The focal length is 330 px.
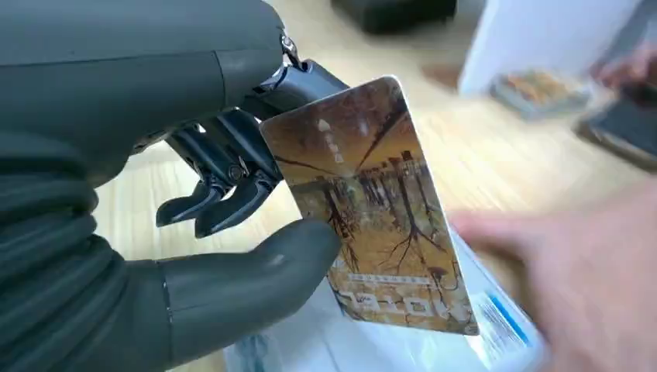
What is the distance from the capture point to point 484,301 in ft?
0.474

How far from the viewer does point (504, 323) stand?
0.452 feet

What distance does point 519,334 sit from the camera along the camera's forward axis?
5.32 inches

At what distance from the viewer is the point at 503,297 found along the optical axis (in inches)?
5.77

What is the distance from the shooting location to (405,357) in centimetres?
12.5

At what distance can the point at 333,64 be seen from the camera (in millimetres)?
353

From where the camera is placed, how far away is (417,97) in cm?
31.5

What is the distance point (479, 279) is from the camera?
153 mm

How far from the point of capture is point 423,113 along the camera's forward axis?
0.292 meters
